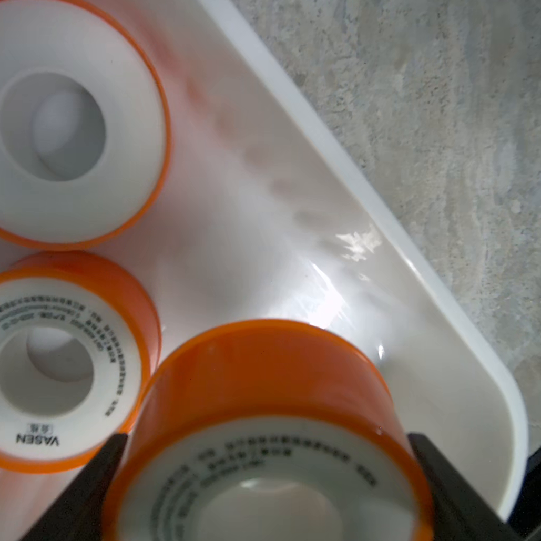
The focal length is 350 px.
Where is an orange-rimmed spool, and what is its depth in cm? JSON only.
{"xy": [248, 437], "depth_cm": 6.0}
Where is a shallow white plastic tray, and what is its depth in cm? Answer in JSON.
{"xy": [269, 233], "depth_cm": 15.6}
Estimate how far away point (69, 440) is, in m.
0.130
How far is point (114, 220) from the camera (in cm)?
12.1
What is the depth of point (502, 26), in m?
0.161
